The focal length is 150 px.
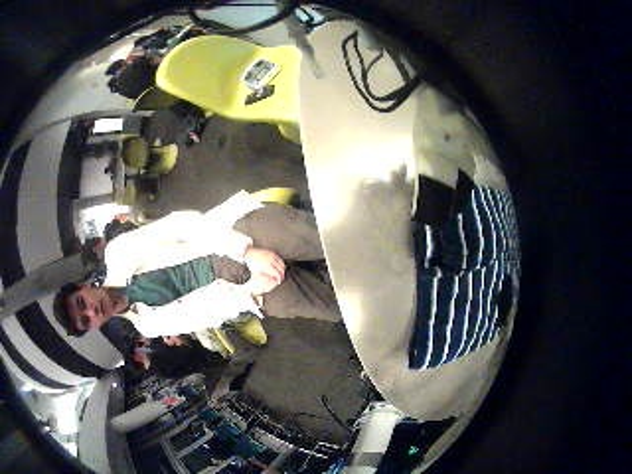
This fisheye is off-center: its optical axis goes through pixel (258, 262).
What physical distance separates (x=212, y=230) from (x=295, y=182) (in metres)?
0.73

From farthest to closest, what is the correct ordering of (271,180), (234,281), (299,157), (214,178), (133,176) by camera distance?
(133,176) → (214,178) → (271,180) → (299,157) → (234,281)

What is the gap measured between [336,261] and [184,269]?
517 millimetres

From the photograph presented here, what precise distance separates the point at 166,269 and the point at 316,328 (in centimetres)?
114.0

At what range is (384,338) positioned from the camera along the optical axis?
5.22 inches

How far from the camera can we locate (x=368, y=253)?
13.1 cm

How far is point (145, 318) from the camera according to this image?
46.4cm

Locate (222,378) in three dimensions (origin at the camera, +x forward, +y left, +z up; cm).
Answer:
(96.0, 27.2, -90.7)

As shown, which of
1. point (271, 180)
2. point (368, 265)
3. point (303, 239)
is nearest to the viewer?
point (368, 265)

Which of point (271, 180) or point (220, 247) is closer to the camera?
point (220, 247)

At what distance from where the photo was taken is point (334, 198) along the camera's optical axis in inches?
5.44

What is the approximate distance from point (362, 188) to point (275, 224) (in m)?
0.33

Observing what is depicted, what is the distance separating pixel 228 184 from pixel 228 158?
0.819ft

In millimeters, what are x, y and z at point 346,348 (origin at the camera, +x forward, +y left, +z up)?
(963, -716, -685)

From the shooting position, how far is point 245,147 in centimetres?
104.2

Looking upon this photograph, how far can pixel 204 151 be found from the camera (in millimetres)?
1352

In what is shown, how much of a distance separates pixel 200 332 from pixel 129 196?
295.5 centimetres

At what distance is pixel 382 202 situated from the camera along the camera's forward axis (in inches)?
4.29

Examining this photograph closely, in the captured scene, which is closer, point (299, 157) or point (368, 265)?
point (368, 265)

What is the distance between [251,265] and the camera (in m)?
0.45

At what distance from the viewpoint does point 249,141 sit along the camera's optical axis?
1.00 metres

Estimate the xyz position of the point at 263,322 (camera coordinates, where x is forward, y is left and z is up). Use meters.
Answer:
(1.457, -0.070, -0.619)
